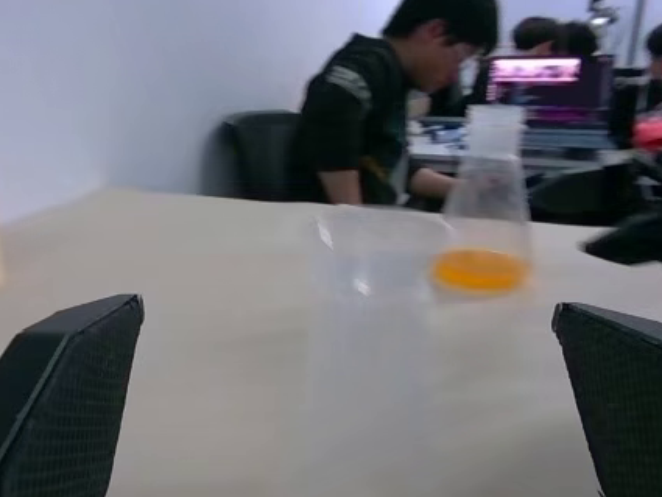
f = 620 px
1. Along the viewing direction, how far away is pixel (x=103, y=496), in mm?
79 mm
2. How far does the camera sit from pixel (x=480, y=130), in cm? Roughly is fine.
47 cm
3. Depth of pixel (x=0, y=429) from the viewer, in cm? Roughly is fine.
6 cm
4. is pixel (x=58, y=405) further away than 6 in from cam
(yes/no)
no
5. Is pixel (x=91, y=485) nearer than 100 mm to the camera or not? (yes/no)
yes
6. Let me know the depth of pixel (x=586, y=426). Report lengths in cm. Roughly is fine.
9 cm
